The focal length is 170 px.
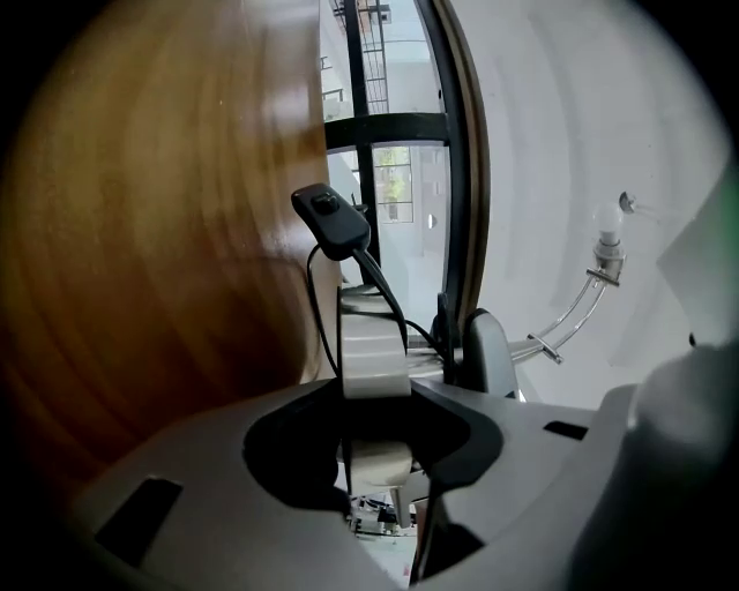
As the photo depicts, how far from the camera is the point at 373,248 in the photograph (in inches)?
14.02

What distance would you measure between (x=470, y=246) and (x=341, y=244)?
1.005 feet

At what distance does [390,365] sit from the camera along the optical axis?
0.09 meters

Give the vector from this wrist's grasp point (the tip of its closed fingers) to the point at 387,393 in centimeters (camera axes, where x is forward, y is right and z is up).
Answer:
(-2.4, 0.1, 0.1)

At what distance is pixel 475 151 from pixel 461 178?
58 millimetres

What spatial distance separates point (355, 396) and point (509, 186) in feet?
15.03

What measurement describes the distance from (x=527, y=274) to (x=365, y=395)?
12.950 ft

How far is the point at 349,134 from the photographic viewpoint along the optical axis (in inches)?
10.48

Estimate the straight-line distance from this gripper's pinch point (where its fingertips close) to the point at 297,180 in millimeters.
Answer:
195

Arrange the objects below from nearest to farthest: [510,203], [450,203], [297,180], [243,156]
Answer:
[243,156] < [297,180] < [450,203] < [510,203]

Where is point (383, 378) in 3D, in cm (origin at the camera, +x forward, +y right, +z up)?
(8.8, 0.7, -4.4)

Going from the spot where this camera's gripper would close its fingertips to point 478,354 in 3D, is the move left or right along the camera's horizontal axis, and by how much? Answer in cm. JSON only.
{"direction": "right", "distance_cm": 6.0}

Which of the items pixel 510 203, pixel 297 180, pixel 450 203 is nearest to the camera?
pixel 297 180

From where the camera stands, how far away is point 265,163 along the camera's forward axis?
0.343ft

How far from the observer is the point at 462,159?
0.25 metres

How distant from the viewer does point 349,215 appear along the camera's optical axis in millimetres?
110

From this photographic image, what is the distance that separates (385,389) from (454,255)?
32.7 centimetres

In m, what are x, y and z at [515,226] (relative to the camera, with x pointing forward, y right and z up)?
(2.795, 2.944, 1.402)

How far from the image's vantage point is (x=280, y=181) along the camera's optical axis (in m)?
0.13

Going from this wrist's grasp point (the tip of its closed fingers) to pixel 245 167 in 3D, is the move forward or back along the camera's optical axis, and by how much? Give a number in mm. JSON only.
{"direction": "back", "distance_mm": 22}

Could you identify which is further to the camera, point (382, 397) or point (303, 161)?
point (303, 161)

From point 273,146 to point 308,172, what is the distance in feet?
0.22

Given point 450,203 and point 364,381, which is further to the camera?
point 450,203

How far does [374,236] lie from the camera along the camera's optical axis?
0.34m

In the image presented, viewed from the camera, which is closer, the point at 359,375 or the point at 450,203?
the point at 359,375

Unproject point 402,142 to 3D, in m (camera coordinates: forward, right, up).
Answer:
(0.276, 0.064, 0.303)

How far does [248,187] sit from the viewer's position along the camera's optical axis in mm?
94
